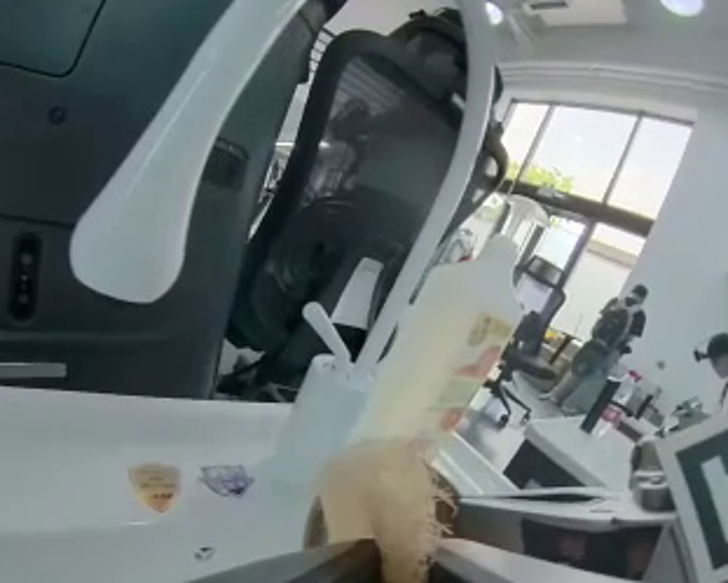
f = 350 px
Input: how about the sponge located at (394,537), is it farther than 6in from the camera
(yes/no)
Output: no
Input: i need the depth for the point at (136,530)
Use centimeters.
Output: I'd say 17.7cm.
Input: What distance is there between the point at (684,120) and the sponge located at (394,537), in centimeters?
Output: Best guess: 604.1cm.
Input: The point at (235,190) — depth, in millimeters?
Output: Roughly 431mm from the viewpoint.
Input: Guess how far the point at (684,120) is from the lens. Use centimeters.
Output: Around 361.2cm.
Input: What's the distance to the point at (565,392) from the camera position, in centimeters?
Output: Approximately 280.8cm.
